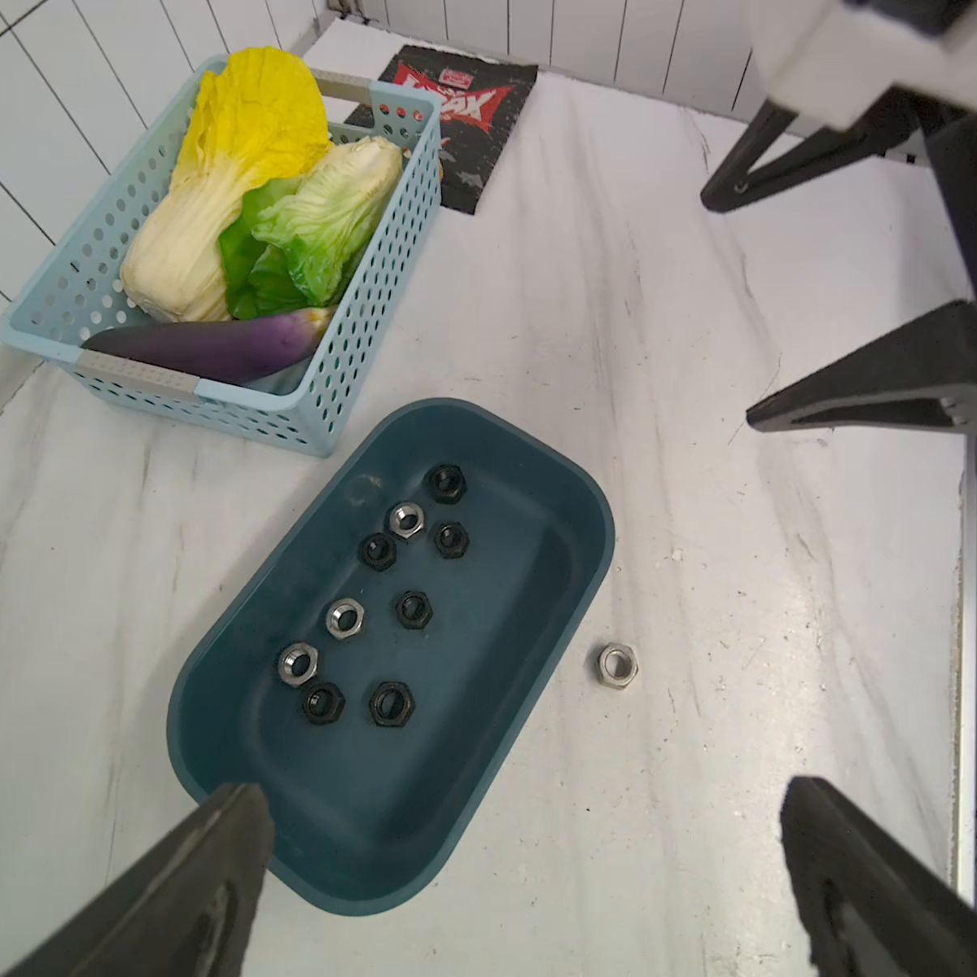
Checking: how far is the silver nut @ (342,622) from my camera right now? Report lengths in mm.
348 mm

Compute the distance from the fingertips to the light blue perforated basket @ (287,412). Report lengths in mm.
286 mm

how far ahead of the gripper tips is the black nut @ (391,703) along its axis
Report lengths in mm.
176 mm

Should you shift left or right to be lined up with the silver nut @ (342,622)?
Left

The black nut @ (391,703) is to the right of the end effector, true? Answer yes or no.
No

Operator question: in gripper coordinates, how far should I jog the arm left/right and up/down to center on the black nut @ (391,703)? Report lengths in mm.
65 mm left, 168 mm down

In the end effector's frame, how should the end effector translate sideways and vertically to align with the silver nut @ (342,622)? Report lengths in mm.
100 mm left, 140 mm down

